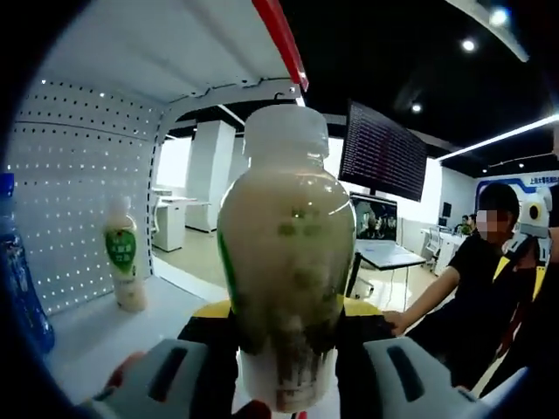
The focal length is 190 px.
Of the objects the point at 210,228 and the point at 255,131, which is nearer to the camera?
the point at 255,131

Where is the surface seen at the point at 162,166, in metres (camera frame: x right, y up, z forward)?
(-3.720, 1.389, 4.516)

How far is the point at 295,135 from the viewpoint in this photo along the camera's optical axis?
0.064m

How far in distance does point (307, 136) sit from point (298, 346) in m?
0.086

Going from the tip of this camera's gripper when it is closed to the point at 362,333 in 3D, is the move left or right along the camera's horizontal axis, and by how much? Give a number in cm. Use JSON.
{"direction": "right", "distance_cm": 3.4}

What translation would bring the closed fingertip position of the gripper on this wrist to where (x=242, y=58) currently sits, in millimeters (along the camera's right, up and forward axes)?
(-49, 235, 35)

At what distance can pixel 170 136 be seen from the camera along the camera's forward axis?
4.495 m

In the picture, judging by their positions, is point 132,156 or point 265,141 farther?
point 132,156

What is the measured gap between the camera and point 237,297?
0.066 meters

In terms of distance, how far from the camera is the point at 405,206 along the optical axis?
379.5cm

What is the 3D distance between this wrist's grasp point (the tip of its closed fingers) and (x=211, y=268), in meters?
2.471

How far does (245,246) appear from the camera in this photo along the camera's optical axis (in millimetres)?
59

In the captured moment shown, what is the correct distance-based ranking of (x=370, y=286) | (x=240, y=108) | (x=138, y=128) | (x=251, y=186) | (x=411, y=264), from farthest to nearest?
1. (x=240, y=108)
2. (x=370, y=286)
3. (x=411, y=264)
4. (x=138, y=128)
5. (x=251, y=186)

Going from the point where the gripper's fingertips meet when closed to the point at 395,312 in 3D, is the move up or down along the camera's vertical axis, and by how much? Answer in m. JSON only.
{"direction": "down", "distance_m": 0.260}

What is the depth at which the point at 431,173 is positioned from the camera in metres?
3.593

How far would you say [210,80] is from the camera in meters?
0.212

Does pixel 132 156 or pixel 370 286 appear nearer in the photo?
pixel 132 156

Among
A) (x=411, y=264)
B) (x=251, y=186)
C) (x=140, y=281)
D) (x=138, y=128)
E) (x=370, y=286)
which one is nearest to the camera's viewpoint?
(x=251, y=186)

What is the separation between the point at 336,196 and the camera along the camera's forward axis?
62mm

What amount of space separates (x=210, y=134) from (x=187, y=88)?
13.216 ft

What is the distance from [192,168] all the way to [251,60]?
425.0 centimetres

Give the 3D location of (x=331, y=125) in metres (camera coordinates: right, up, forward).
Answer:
(1.023, 1.945, 3.698)

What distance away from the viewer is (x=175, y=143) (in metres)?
4.434

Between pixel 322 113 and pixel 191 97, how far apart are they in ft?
12.231

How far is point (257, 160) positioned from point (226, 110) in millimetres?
4056

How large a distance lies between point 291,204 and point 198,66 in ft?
0.821

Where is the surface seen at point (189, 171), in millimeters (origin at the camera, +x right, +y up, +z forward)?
(-2218, 948, 3793)
